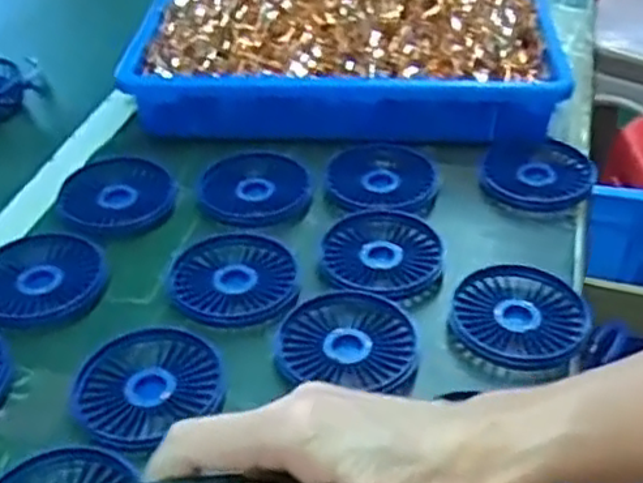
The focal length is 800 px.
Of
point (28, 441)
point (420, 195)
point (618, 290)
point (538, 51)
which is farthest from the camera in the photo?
point (618, 290)

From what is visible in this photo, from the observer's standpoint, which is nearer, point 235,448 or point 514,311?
point 235,448

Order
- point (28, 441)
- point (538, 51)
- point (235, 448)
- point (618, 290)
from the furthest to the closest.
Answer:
point (618, 290) > point (538, 51) > point (28, 441) > point (235, 448)

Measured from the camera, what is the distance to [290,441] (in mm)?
287

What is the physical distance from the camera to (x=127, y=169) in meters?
0.638

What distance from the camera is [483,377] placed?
496 millimetres

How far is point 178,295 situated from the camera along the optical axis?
52.8 centimetres

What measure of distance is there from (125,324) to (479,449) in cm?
29.6

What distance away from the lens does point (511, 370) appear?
0.482 meters

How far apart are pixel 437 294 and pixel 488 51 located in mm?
228

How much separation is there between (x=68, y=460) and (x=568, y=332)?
0.305 meters

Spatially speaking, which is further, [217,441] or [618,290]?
[618,290]

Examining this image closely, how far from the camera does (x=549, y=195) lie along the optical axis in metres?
0.606

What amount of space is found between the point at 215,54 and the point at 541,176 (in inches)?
11.07

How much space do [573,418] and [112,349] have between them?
298 mm

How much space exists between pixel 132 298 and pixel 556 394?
0.313m

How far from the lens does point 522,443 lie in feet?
0.964

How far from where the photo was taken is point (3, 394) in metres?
0.469

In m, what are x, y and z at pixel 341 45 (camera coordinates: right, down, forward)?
(0.017, -0.164, 0.681)

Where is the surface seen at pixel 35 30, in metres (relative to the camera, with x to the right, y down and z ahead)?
(-0.541, -0.398, 1.555)

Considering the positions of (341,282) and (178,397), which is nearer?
(178,397)

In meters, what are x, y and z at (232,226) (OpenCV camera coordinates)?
(-0.065, -0.011, 0.589)

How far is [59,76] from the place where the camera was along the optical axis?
1.552 m
